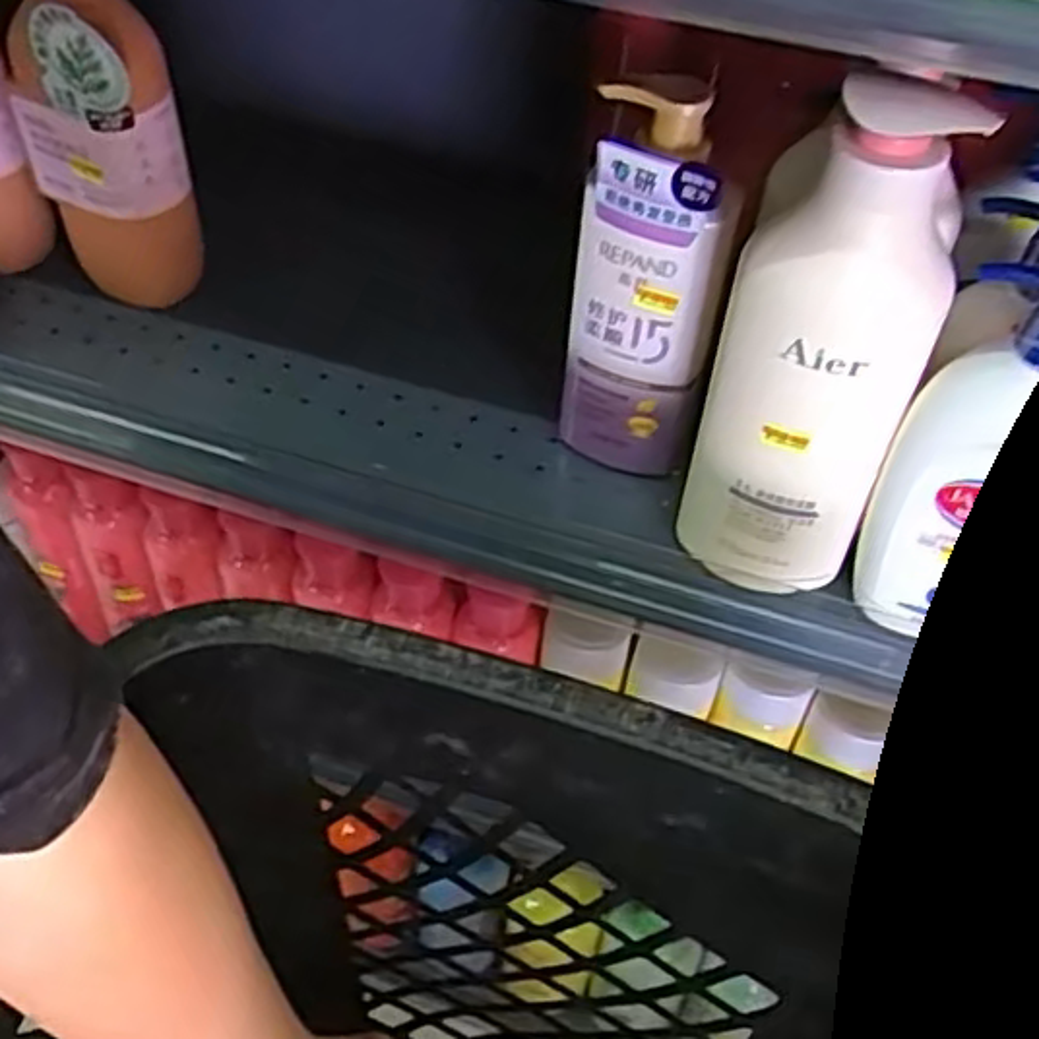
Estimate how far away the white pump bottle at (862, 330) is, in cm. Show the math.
Opposite edges: (912, 79), (743, 587)
Real span ~ 24.1 cm
Span in pixels = sqrt((912 - 743)**2 + (587 - 79)**2) = 535 px
Focal length ~ 1080 px
Distance from the camera = focal length * real span / span in pixels = 1080 * 24.1 / 535 = 48.7 cm
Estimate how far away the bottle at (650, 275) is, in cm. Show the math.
Opposite edges: (676, 75), (629, 473)
Real span ~ 20.9 cm
Span in pixels = sqrt((676 - 629)**2 + (473 - 75)**2) = 401 px
Distance from the camera = focal length * real span / span in pixels = 1080 * 20.9 / 401 = 56.3 cm
